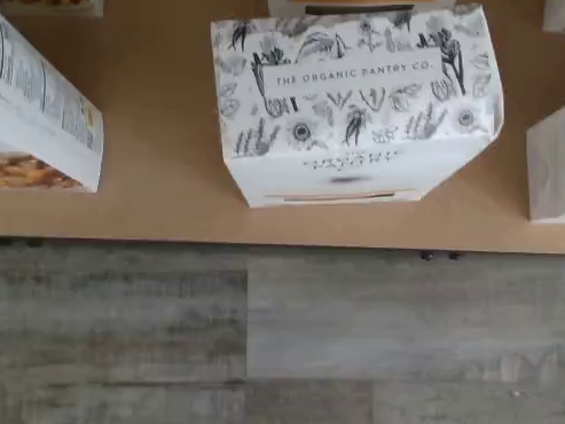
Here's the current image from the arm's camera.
Work out how far the point at (287, 373) is from the camera's viewpoint.
Answer: Roughly 537 mm.
From the camera, how far is the point at (525, 289)?
Answer: Roughly 541 mm.
Which one's nearer, the point at (219, 313) or the point at (79, 138)?
Answer: The point at (79, 138).
